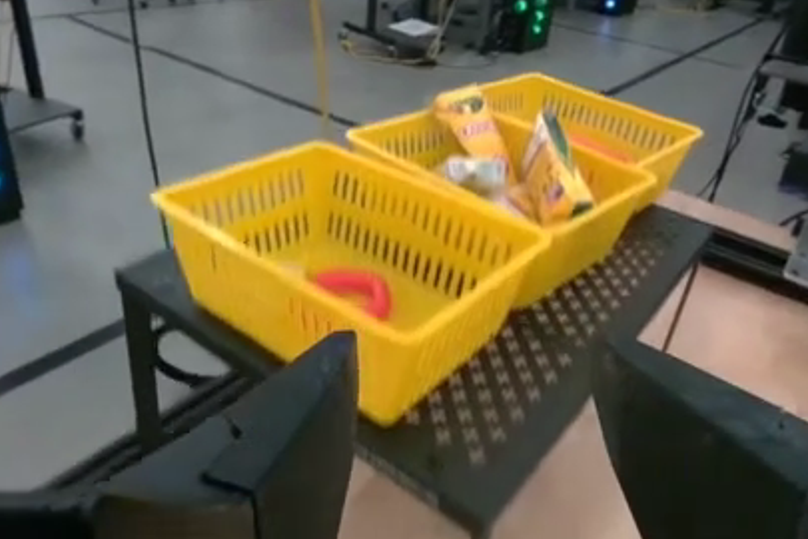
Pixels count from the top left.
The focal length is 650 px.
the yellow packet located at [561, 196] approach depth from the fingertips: 23 cm
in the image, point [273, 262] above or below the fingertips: above
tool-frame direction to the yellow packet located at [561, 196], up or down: down
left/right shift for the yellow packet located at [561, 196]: right: 6 cm
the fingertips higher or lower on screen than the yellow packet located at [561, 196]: lower
